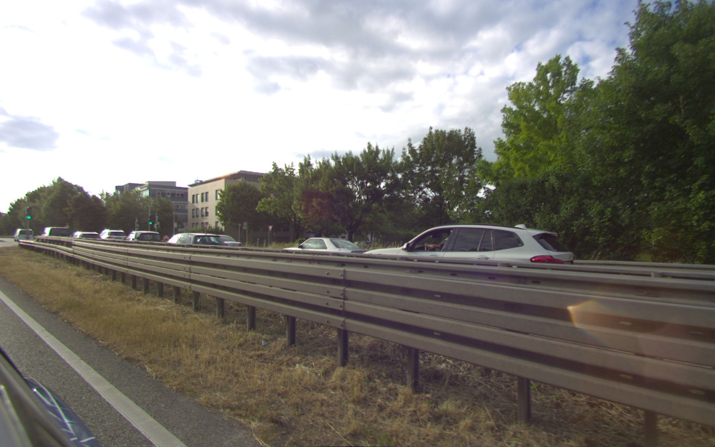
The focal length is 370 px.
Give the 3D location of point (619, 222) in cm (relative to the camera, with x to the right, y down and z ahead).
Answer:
(1168, 3, 1620)

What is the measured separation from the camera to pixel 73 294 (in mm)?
8562

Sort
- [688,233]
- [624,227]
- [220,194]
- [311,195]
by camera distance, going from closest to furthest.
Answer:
[688,233]
[624,227]
[311,195]
[220,194]

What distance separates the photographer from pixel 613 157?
16.5 m

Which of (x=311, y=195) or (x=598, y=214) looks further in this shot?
(x=311, y=195)

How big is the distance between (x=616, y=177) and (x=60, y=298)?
20076 mm

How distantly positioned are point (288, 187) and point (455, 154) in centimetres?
2060

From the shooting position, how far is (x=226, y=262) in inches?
223

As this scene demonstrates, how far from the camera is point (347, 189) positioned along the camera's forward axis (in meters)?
32.4

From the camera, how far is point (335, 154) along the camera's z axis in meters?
35.1

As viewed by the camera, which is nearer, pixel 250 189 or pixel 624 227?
pixel 624 227

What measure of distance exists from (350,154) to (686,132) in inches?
961

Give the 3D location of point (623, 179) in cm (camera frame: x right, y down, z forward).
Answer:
(1186, -181, 1620)

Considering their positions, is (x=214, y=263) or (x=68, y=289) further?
(x=68, y=289)

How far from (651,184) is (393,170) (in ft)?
81.8

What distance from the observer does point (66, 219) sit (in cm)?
6791

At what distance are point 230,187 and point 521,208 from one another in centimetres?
6487

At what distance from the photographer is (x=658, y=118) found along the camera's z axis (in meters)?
14.1

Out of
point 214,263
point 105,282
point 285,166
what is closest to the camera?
point 214,263

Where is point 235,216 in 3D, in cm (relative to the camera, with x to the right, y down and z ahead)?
(-2249, -112, 7157)

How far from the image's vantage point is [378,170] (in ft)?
114

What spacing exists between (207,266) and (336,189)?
26.9 m

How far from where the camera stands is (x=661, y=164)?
47.6 ft
